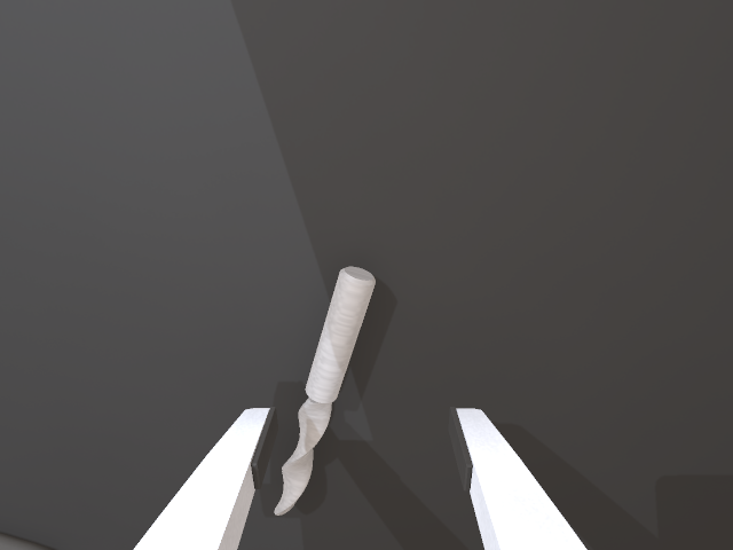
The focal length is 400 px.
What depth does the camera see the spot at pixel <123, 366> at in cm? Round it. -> 14
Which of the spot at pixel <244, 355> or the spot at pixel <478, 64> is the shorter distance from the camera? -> spot at pixel <478, 64>
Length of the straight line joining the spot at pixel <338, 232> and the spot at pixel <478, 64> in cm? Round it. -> 6
